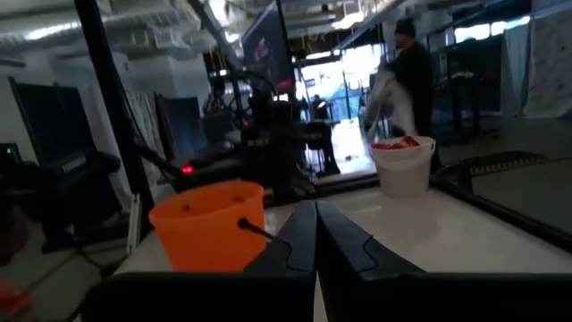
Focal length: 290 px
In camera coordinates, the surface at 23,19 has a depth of three hundred twenty-eight centimetres.
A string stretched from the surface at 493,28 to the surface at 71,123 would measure six hundred twelve centimetres.
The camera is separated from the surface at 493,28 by four hundred seventy-nine centimetres.
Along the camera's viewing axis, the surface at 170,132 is four hundred thirty-six centimetres out.
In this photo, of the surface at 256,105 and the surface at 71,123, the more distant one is the surface at 71,123.
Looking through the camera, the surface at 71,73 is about three hundred fifty-one centimetres away.
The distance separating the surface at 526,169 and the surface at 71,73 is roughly five hundred twenty-seven centimetres.
